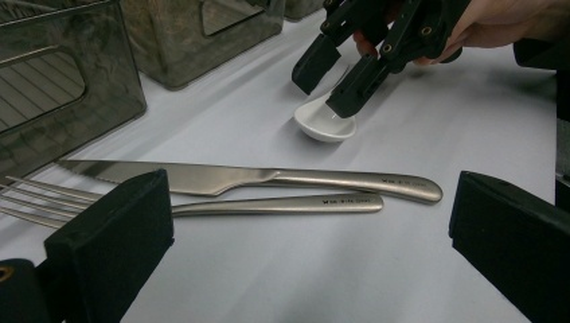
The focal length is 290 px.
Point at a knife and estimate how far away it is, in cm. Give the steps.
Pixel: (195, 179)
Endpoints: (80, 174), (441, 191)
Apparent size = sqrt((441 - 80)^2 + (191 - 174)^2) = 361 px
True size: about 21.9 cm
Distance from the camera = focal length * true size / apparent size = 290 * 21.9 / 361 = 17.6 cm
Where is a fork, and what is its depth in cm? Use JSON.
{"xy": [356, 202], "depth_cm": 17.3}
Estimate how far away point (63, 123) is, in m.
0.164
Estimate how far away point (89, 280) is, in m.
0.056
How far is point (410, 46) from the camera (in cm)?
17.0
